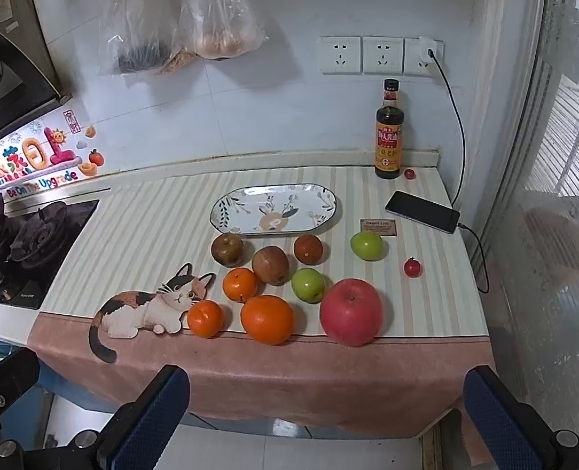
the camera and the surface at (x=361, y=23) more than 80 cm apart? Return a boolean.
false
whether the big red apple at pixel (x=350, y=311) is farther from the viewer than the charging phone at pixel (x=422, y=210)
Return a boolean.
false
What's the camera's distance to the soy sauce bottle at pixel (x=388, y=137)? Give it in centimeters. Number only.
69.7
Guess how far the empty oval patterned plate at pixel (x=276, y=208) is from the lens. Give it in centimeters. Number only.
73.6
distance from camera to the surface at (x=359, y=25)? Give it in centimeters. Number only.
58.1
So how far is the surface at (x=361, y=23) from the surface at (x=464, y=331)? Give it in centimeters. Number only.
62.6
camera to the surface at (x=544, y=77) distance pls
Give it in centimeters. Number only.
41.7
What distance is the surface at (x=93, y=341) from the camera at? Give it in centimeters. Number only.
56.1
